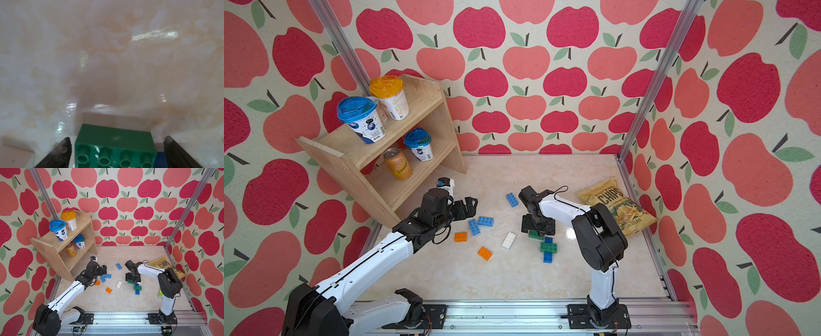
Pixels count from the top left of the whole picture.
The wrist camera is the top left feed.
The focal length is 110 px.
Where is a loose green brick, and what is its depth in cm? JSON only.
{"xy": [115, 151], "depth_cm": 8.3}
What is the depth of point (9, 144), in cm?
10.9
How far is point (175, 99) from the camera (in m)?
0.090
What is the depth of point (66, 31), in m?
0.074
